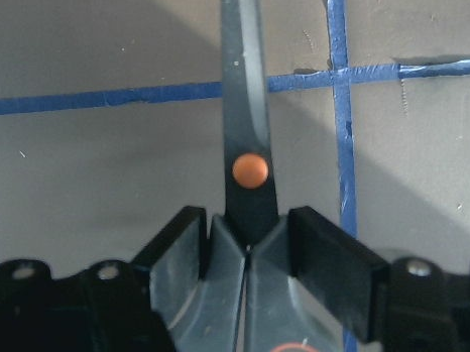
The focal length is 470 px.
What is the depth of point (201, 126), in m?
0.296
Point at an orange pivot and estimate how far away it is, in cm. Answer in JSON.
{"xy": [249, 167], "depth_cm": 14.1}
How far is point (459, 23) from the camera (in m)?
0.284
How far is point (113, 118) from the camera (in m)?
0.295
